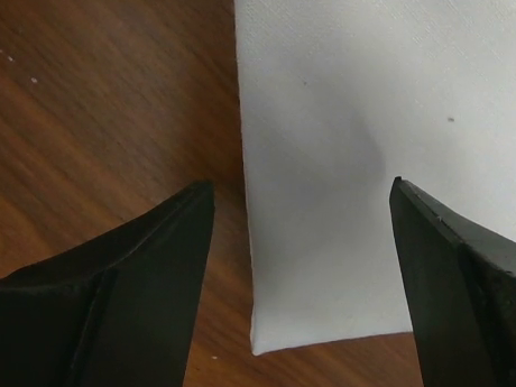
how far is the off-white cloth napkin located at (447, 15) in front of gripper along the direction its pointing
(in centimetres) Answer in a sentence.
Measured along the approach axis, the fingertips are short of the off-white cloth napkin located at (447, 15) by 4.9 cm.
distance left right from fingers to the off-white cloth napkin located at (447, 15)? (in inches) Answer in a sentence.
Compared with the fingertips, the off-white cloth napkin located at (447, 15) sits off to the side by 2.0 in right.
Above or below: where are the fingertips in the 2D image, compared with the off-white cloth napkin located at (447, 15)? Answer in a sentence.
The fingertips appear below the off-white cloth napkin located at (447, 15) in the 2D image.
